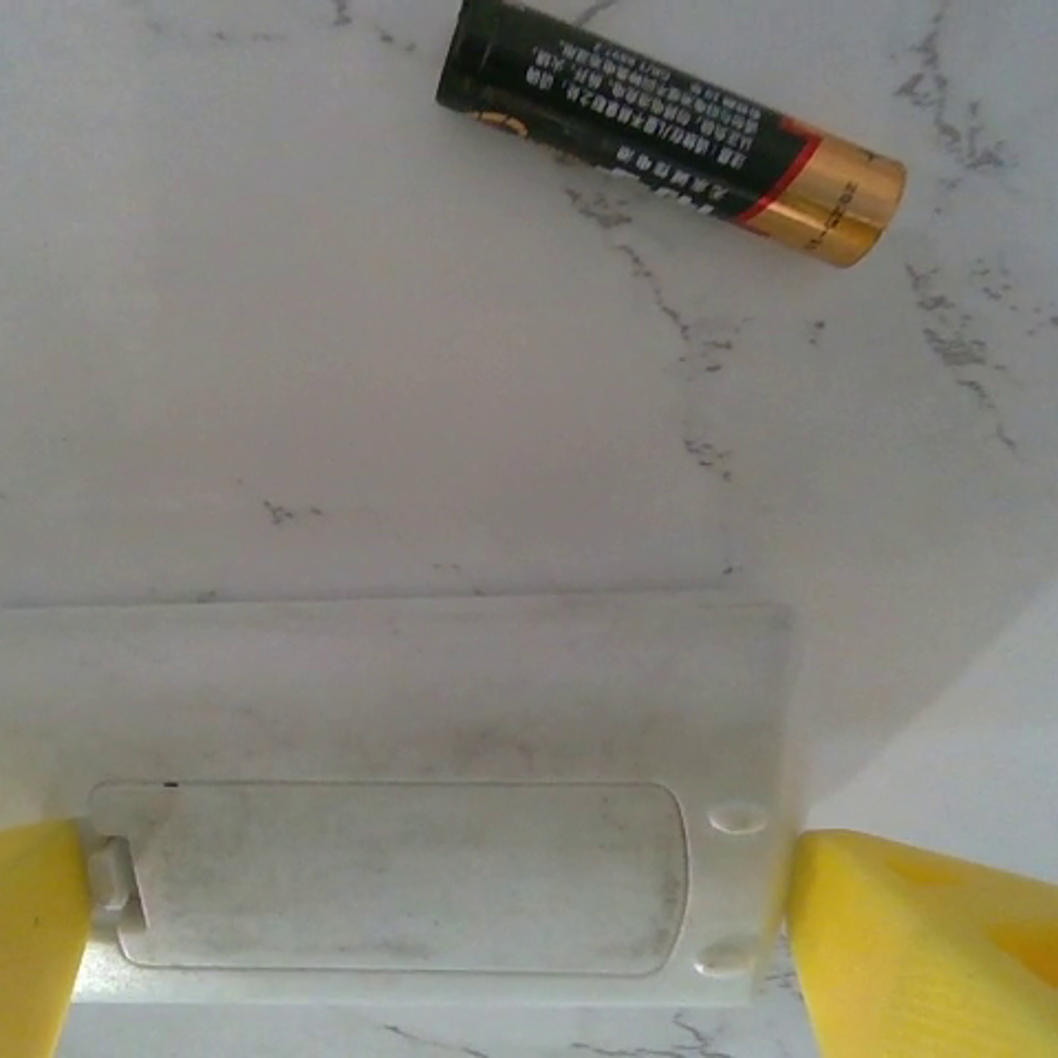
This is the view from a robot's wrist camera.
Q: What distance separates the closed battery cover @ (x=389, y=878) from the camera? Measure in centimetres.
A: Around 8.9 cm.
